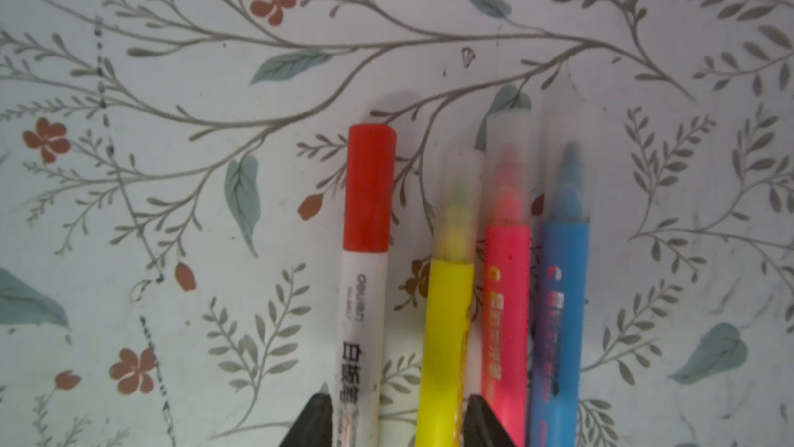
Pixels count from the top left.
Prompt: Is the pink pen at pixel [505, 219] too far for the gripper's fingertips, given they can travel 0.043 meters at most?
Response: Yep

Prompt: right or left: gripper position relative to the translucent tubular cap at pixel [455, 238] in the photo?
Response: Left

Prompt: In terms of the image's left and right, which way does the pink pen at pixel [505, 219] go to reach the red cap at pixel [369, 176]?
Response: Left

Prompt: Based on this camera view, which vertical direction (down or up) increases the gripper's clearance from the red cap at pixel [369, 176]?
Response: Down

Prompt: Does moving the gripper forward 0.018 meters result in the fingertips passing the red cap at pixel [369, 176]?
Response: Nope

